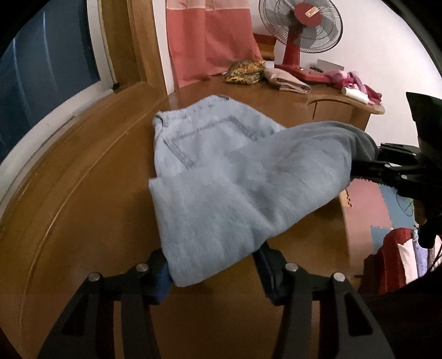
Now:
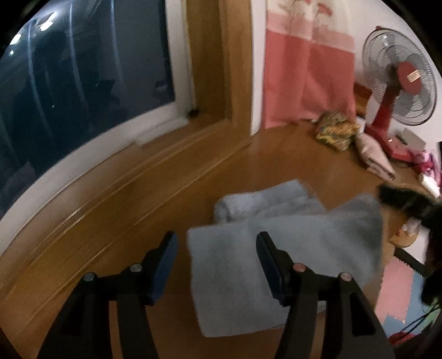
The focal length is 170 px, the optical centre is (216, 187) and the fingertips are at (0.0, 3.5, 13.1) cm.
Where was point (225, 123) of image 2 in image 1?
[142, 83]
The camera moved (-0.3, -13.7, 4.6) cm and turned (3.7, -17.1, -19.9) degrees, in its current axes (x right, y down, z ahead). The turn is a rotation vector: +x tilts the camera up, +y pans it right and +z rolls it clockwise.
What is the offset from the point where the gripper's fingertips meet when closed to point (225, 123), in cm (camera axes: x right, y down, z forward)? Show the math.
Same point in image 1: (142, 83)
Lens distortion: too large to triangulate
Estimated depth ≈ 33.9 cm
Right of the camera ≈ 1.9 cm
Down from the camera ≈ -13.4 cm
Offset = (right, down, depth) − fingertips = (1.9, -13.4, 33.9) − (0.0, 3.5, 13.1) = (1.9, -16.9, 20.8) cm
Between the fingers? no
